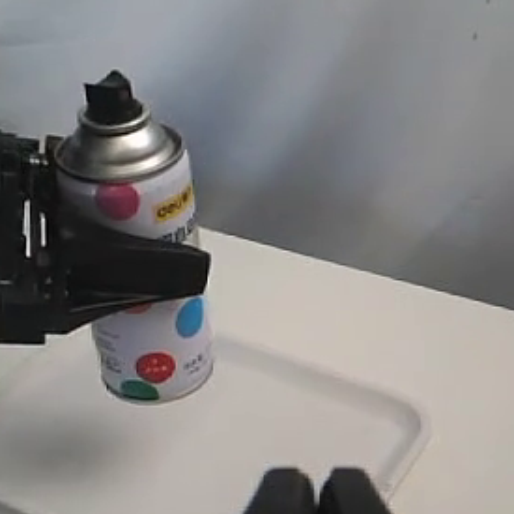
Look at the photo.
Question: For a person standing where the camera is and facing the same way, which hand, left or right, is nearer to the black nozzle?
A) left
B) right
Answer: A) left

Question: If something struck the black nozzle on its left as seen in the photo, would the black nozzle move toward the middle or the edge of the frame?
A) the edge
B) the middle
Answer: B) the middle

